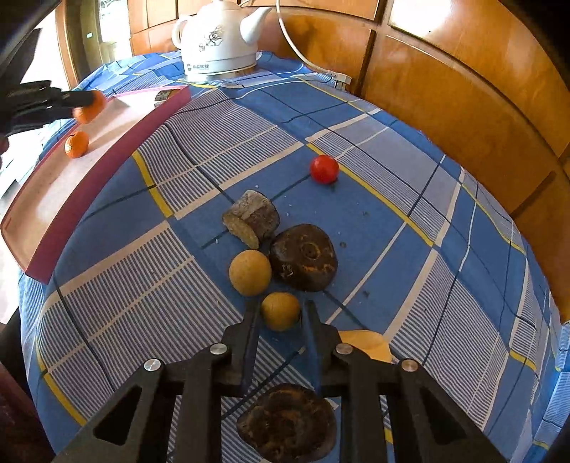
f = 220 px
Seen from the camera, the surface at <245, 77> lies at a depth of 30.6 cm.
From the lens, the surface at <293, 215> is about 16.8 cm away.
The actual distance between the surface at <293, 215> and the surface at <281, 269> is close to 5.7 cm.
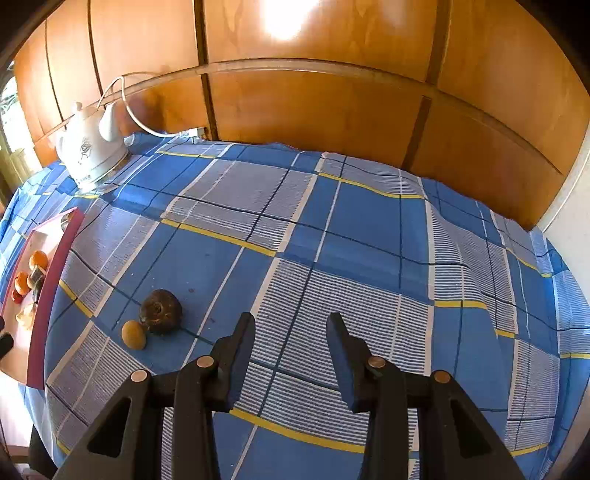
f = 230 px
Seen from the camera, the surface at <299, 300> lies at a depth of 20.7 cm.
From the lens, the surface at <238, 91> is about 31.7 cm away.
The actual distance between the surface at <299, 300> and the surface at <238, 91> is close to 36.8 cm.
